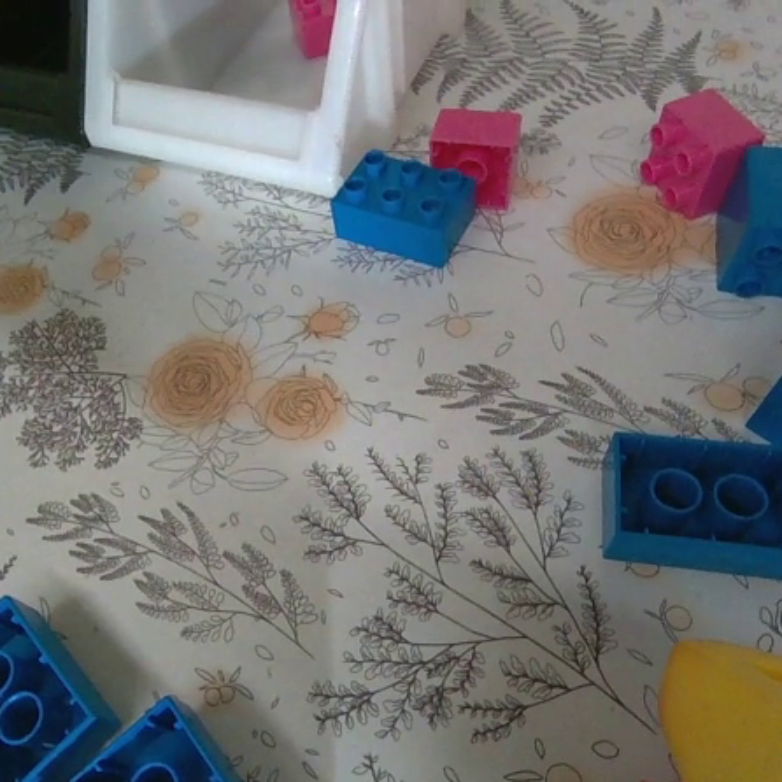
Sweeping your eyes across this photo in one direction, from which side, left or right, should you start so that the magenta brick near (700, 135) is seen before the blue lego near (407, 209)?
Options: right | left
right
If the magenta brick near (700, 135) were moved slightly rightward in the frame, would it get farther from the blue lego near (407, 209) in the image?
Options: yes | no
yes
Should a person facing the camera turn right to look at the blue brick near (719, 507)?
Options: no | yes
no
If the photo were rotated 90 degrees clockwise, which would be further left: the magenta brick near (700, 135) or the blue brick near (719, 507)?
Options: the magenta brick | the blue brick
the blue brick
